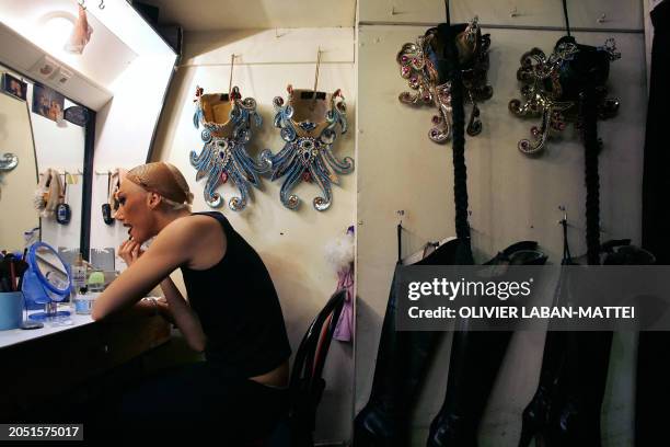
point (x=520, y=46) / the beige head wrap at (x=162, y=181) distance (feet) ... 5
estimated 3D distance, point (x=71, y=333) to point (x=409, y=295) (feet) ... 4
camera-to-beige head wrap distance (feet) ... 5
